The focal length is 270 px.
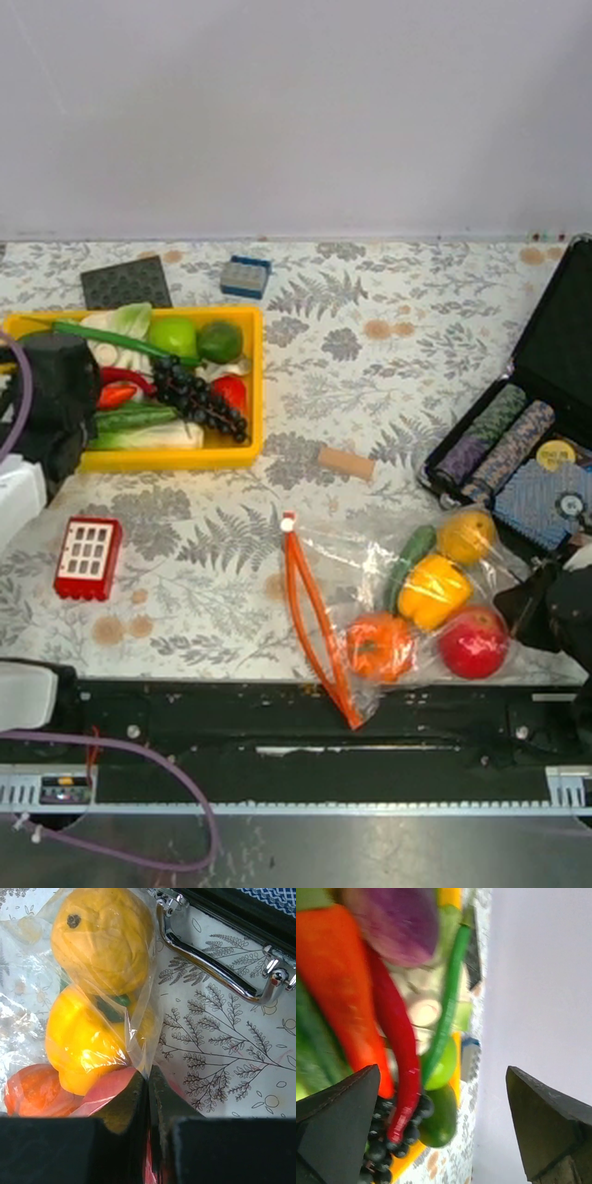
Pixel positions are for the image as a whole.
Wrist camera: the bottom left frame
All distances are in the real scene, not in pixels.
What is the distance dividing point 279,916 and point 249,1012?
0.063m

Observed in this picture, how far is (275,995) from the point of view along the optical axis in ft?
0.524

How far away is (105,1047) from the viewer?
0.164 meters

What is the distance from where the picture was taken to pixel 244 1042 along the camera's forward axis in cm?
19.2

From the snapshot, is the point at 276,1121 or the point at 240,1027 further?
the point at 240,1027

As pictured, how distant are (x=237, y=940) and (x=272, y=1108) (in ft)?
0.399

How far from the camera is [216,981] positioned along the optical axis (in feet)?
0.657

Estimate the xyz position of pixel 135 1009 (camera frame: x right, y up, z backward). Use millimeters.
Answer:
(-8, 17, -174)

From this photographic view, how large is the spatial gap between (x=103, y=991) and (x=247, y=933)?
9.3cm

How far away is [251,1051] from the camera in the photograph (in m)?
0.190

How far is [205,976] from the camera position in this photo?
0.669 ft

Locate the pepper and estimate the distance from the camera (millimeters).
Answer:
[84, 1042], 167 millimeters

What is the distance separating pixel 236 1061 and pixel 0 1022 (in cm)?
21.8

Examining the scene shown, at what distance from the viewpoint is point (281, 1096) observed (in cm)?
18.1

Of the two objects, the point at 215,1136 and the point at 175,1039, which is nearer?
the point at 215,1136

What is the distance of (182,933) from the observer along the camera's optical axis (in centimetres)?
21.1

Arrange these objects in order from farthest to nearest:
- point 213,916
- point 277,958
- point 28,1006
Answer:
point 28,1006 > point 213,916 > point 277,958

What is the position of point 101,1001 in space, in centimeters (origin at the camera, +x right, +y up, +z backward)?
(-2.9, 2.1, -16.5)
